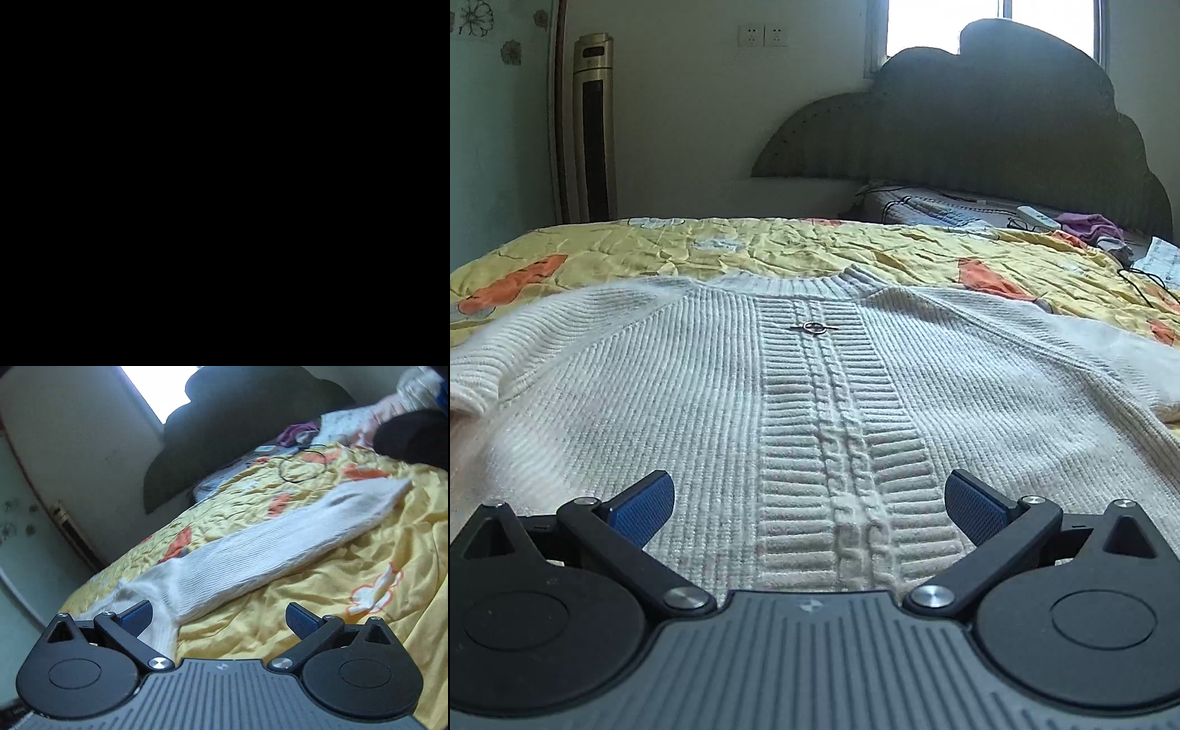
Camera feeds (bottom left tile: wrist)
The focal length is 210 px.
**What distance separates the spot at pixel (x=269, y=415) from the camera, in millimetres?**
1318 millimetres

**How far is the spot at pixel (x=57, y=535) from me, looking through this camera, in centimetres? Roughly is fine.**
137 centimetres

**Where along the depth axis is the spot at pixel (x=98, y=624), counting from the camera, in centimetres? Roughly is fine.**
8 centimetres

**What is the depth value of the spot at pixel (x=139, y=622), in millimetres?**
109 millimetres

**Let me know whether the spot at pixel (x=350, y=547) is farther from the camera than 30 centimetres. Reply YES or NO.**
NO

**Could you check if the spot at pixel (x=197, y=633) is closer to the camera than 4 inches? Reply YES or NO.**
NO

